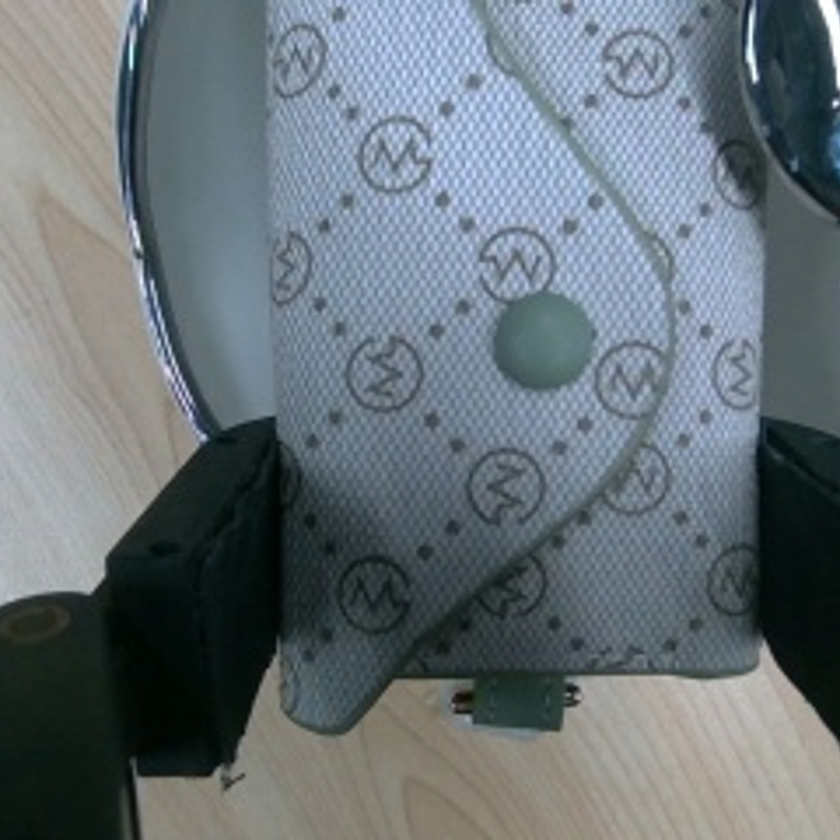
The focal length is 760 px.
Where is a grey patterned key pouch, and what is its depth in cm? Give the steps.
Pixel: (519, 173)
Opposite edges: (278, 365), (757, 365)
Size in pixels = 757 − 278 = 479 px
Physical size ≈ 5.3 cm
Distance from the camera = focal length × physical size / size in pixels = 760 × 5.3 / 479 = 8.4 cm
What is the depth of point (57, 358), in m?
0.19
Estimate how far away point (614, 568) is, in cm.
8.4
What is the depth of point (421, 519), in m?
0.08
